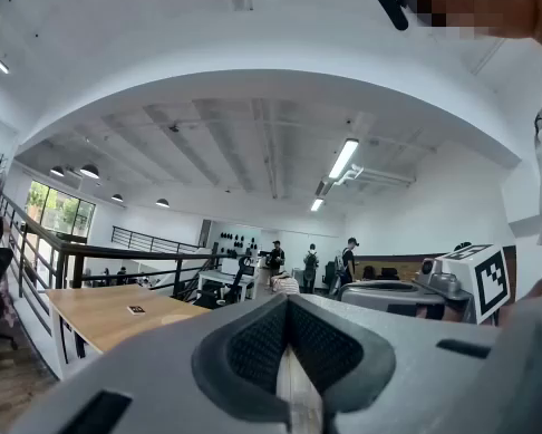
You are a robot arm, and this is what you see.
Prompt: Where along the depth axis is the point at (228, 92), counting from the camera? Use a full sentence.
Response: From the viewpoint of this photo, the point at (228, 92) is 91 cm away.

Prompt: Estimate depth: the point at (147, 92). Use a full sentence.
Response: The camera is separated from the point at (147, 92) by 89 cm.

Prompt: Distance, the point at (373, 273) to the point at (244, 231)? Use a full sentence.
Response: Taking depth into account, the point at (373, 273) and the point at (244, 231) are 455 cm apart.

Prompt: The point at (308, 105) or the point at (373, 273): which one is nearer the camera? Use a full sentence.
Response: Comparing the point at (308, 105) with the point at (373, 273), the nearer to the camera is the point at (308, 105).

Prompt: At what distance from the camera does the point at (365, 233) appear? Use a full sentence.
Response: From the look of it, the point at (365, 233) is 452 cm from the camera.

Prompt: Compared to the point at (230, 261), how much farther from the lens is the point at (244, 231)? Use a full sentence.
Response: Measured from the camera, the point at (244, 231) sits behind the point at (230, 261) by 356 cm.

